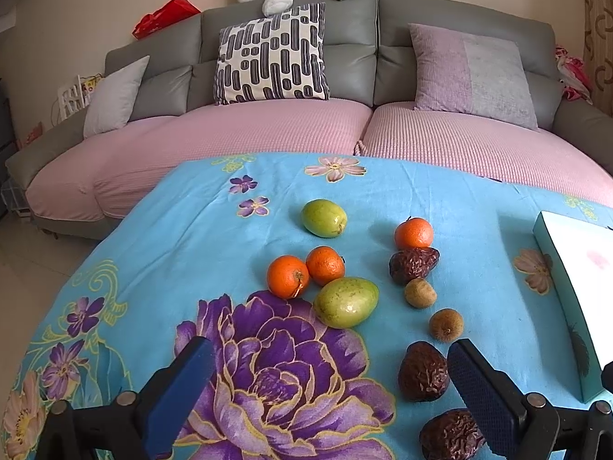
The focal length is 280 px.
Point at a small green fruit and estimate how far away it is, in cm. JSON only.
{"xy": [324, 218], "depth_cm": 27.7}
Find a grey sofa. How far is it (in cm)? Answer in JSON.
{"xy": [370, 49], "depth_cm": 80.9}
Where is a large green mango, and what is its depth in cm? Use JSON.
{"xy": [346, 302], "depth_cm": 19.3}
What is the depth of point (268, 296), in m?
0.23
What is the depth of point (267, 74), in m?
0.71
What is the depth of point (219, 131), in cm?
57.6
